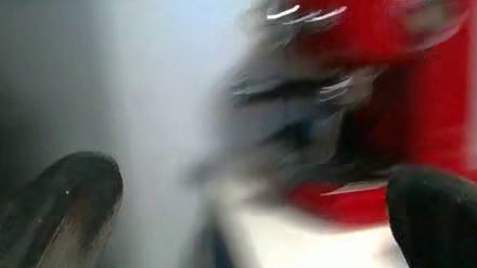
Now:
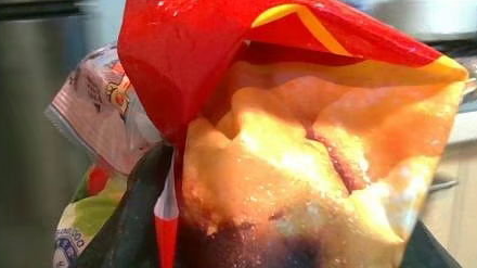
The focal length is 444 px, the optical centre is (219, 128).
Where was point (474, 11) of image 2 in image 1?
out of view
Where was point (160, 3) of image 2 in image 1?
moved
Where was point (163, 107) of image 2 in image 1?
moved
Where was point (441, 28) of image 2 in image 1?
out of view
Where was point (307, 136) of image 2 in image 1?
out of view
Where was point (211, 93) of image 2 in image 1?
moved
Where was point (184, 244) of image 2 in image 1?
moved
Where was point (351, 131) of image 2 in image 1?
out of view
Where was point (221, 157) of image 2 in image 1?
out of view
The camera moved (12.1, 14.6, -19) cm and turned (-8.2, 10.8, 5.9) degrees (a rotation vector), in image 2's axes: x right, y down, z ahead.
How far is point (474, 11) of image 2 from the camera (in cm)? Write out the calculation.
Match in image 1: out of view, so can't triangulate
Depth: about 80.8 cm
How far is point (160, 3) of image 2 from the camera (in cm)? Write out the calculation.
Match in image 1: it moved, so can't triangulate
Depth: about 7.8 cm
